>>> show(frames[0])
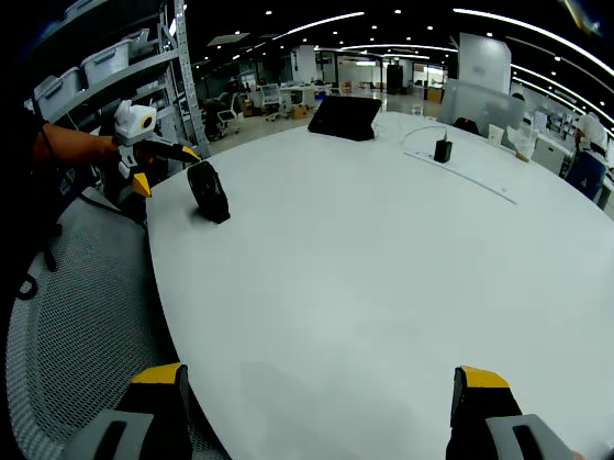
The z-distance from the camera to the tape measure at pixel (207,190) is 34.4 cm.
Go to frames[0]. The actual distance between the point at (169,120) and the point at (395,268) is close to 132.8 cm.
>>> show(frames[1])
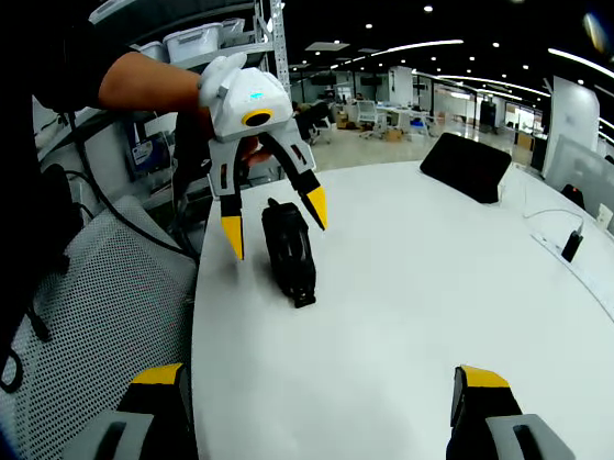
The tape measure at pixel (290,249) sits 23.9 cm from the camera.
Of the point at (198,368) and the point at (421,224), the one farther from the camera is the point at (421,224).
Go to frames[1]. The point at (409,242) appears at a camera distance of 31.1 cm.
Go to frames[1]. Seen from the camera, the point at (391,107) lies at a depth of 389.8 cm.
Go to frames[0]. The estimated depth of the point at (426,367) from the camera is 15.2 cm.
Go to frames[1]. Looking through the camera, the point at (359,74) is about 472.6 cm away.
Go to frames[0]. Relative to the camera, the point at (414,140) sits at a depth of 59.4 cm.
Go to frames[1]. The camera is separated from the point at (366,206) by 41.0 cm.
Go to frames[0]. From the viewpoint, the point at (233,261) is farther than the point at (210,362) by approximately 10.3 cm.
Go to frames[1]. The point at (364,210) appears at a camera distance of 40.3 cm.
